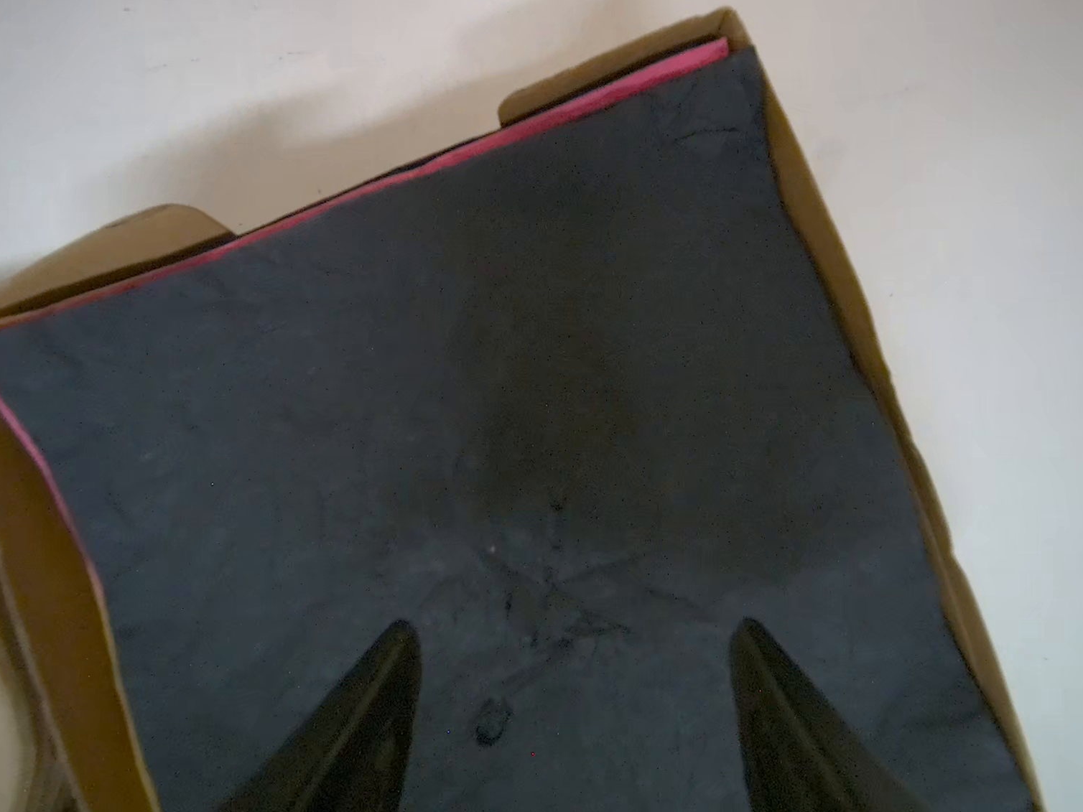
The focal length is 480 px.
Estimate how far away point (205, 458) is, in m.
0.119
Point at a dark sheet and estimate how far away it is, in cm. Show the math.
Location: (503, 409)
Edge pixels: (131, 709), (889, 429)
Apparent size = √((889 - 131)² + (709 - 429)²) = 808 px
Real size ≈ 19.8 cm
Distance from the camera = focal length · real size / apparent size = 480 · 19.8 / 808 = 11.8 cm
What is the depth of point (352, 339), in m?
0.122
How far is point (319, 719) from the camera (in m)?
0.070
